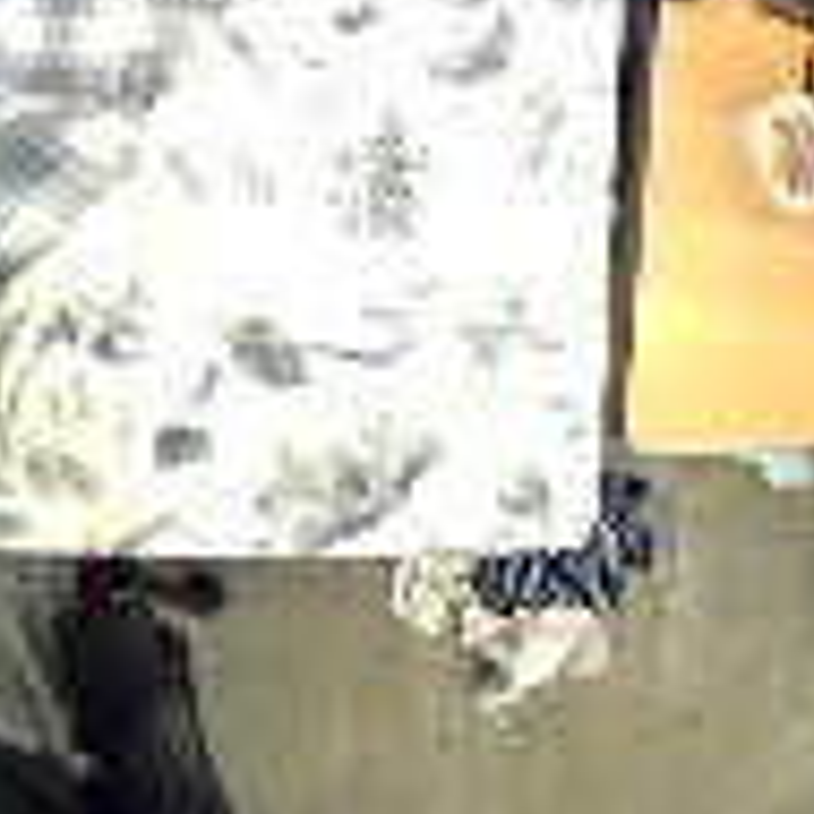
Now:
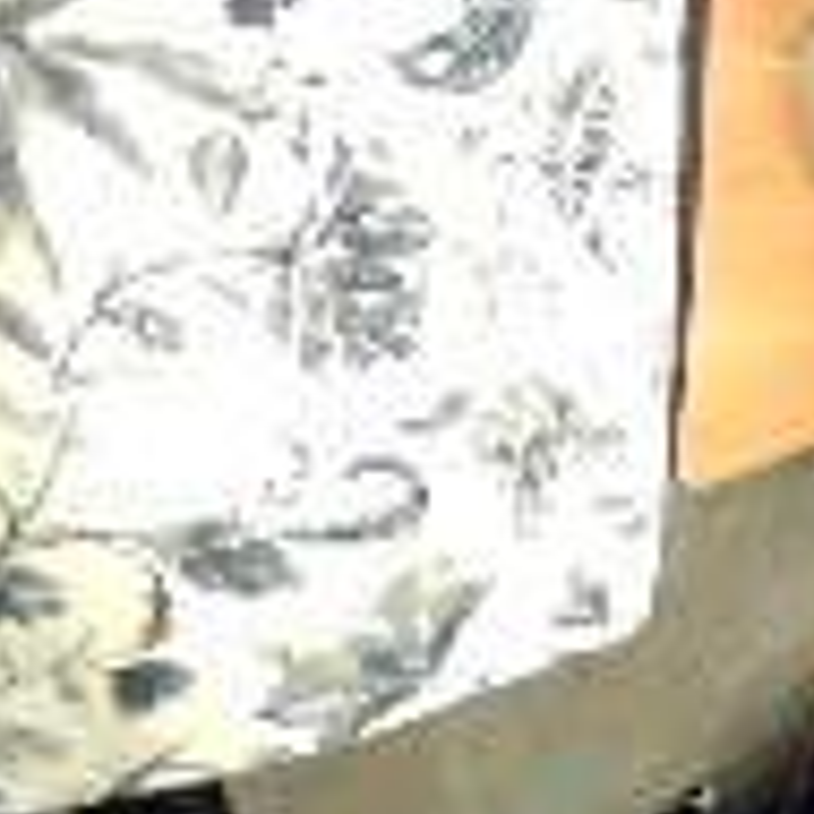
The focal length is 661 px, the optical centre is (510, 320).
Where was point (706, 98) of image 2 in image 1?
[652, 135]
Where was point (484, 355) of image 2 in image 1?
[464, 255]
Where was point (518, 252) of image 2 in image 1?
[490, 191]
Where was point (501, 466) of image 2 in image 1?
[469, 343]
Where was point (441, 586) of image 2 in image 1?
[411, 431]
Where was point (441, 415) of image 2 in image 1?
[431, 287]
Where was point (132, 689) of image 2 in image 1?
[167, 447]
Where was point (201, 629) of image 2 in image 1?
[231, 407]
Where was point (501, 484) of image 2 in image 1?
[468, 355]
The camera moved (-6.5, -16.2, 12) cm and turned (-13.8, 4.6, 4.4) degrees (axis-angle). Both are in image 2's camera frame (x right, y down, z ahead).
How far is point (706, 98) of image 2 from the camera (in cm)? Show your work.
Match in image 1: (652, 135)
Lens distortion: too large to triangulate
Depth ≈ 41.0 cm
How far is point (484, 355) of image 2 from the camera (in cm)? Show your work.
Match in image 1: (464, 255)
Lens distortion: small
Corrected for the turn = (464, 255) rotated by (13.8, -4.6, -4.4) degrees = (394, 92)
Parallax in y = 92 − 355 = -263 px
Pixels from centre = 92 − 320 = -228 px
Depth = (focal length × move down − pixels from centre × move ahead) / parallax = (661 × (-16.2) − (-228) × 12) / (-263) = (-10708.2 − (-2736)) / (-263) = -7972.2 / (-263) = 30.3 cm
